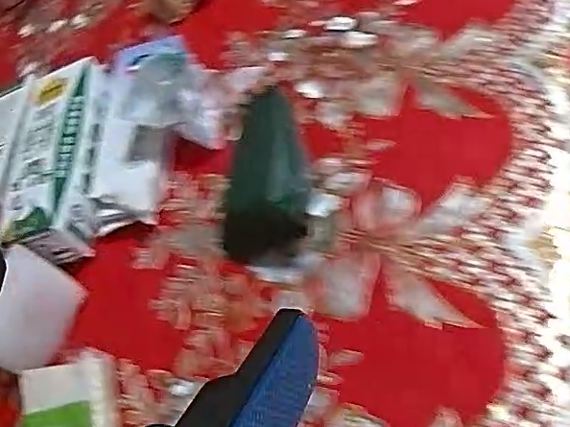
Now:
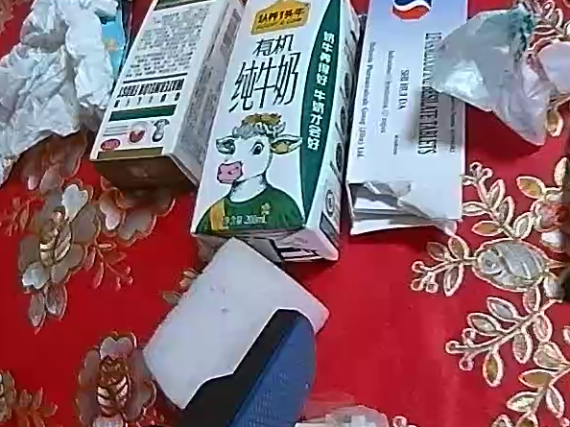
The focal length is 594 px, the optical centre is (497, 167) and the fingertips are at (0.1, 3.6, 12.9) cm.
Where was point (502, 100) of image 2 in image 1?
[176, 120]
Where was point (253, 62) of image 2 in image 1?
[33, 126]
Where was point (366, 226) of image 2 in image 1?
[107, 229]
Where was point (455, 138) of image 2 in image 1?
[151, 154]
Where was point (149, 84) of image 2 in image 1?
out of view
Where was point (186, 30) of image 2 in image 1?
[6, 112]
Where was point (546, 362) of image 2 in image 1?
[214, 307]
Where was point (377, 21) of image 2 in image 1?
[117, 81]
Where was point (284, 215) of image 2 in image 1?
[42, 223]
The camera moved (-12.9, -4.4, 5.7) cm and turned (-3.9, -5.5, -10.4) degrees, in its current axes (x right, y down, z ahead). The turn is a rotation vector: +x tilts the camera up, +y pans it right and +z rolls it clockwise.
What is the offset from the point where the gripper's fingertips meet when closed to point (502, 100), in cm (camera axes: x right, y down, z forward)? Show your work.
Match in image 1: (176, 120)
Lens distortion: too large to triangulate
Depth by eye ~ 21.6 cm
Right of the camera = (x - centre x) * depth / focal length = (502 - 497) * 21.6 / 594 = 0.2 cm
Down from the camera = (y - centre y) * depth / focal length = (100 - 167) * 21.6 / 594 = -2.4 cm
From the fingertips = (right, down, depth) - fingertips = (0.2, -2.4, 21.6) - (0.1, 3.6, 12.9) = (0.1, -6.0, 8.7) cm
Would the fingertips close on that exact spot? no
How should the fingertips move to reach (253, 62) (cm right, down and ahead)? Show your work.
Match in image 1: (33, 126)
Lens distortion: too large to triangulate
Depth by eye ~ 22.7 cm
Right of the camera ~ -10.0 cm
Down from the camera ~ -4.3 cm
From the fingertips = (right, down, depth) - fingertips = (-10.0, -4.3, 22.7) - (0.1, 3.6, 12.9) = (-10.1, -7.9, 9.8) cm
Would the fingertips close on that exact spot? no
